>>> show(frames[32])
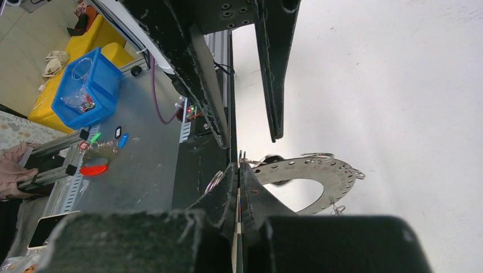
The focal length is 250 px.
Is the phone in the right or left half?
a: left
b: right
a
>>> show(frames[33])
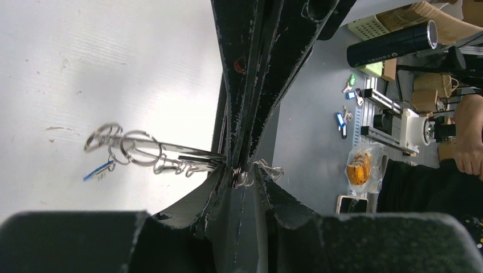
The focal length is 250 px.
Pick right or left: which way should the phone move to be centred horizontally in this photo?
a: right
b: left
b
